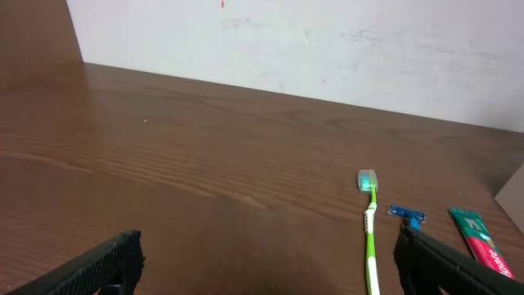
> what's the forward distance to the toothbrush @ [368, 183] from the fingertips along the tool axis
In centimeters, please.
22.9cm
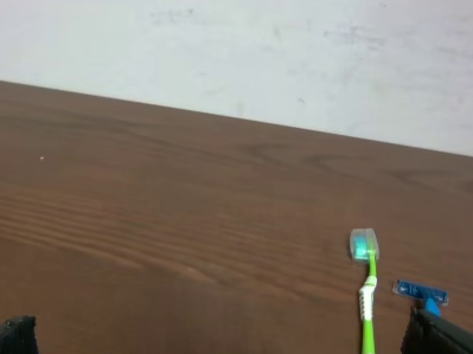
> what's the forward distance to the toothbrush @ [365, 248] from the fingertips along the tool axis
In centimeters, please.
22.9cm
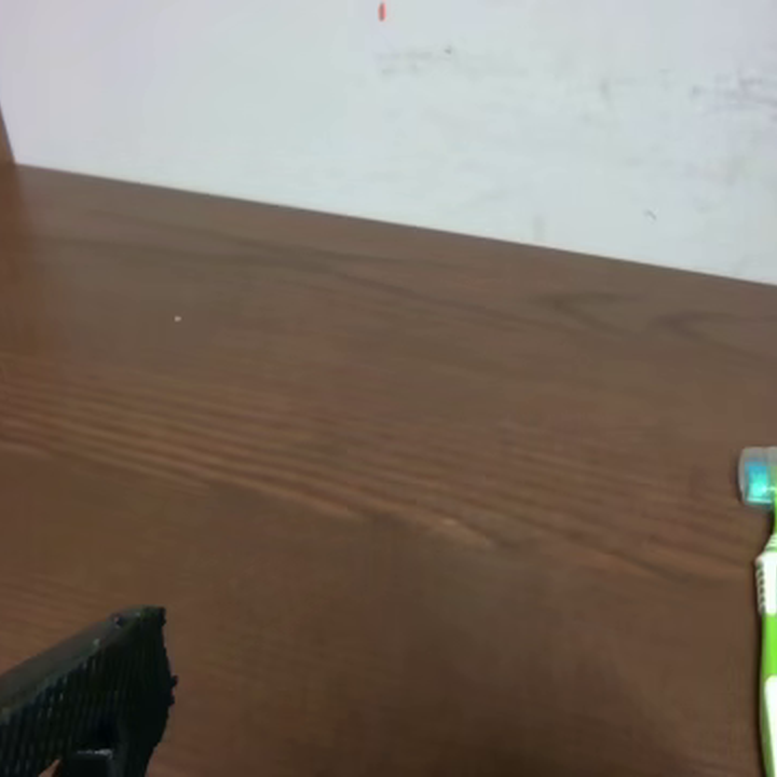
> what's the forward distance to the toothbrush @ [767, 484] from the fingertips along the tool axis
In centimeters, please.
22.8cm
